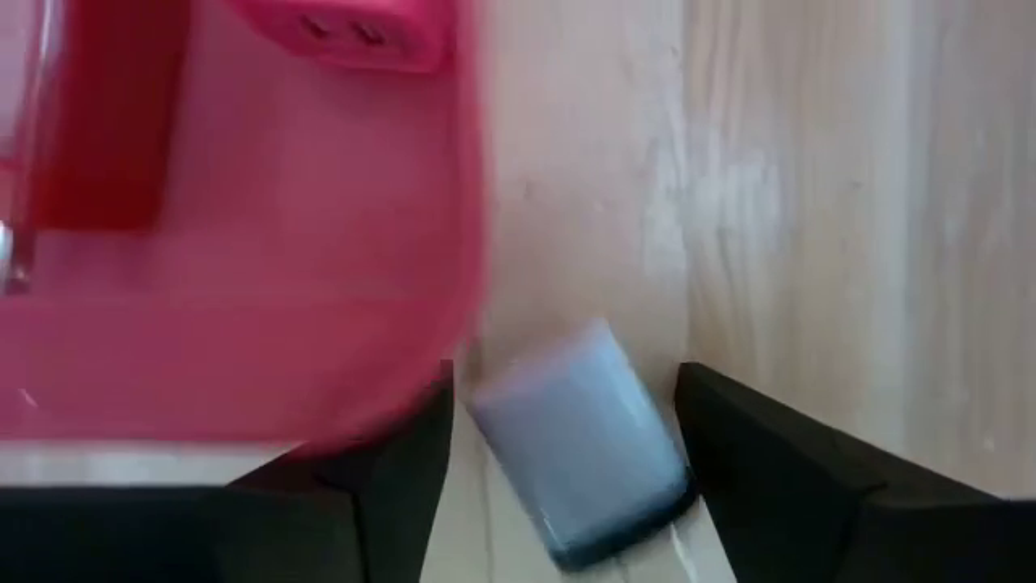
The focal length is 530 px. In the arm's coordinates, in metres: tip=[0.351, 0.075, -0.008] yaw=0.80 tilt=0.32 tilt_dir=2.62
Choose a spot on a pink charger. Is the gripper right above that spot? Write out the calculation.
Pink charger: at (386, 34)
Where the gripper would land: (570, 383)
Error right in the image ≈ -0.034 m
Error up in the image ≈ 0.066 m
Image right, in the arm's axes = (cos(yaw), sin(yaw)) = (cos(0.80), sin(0.80)) = (0.697, 0.717)
Image up, in the arm's axes = (-sin(yaw), cos(yaw)) = (-0.717, 0.697)
Move = error right · image right + error up · image up = -0.034 · (0.697, 0.717) + 0.066 · (-0.717, 0.697) = (-0.071, 0.022) m
Goal = tip + move = (0.351, 0.075) + (-0.071, 0.022) = (0.280, 0.097) m
Distance to move = √((-0.071)² + 0.022²) = 0.074 m
Lined up (within 0.02 m)? 0.074 ≥ 0.02, so no
